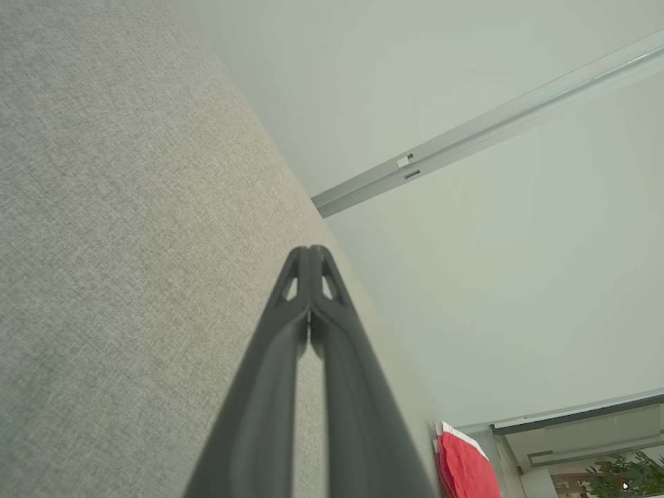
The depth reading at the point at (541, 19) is 54.7 cm.
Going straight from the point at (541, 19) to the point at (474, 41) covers 10.4 cm.
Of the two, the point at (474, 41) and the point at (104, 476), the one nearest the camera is the point at (104, 476).
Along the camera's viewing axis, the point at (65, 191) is 14.4 cm out.
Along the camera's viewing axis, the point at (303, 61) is 60.7 cm out.
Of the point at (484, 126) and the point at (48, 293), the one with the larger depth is the point at (484, 126).
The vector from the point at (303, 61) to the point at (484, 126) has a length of 36.1 cm.
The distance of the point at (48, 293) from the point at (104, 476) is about 7.8 cm.
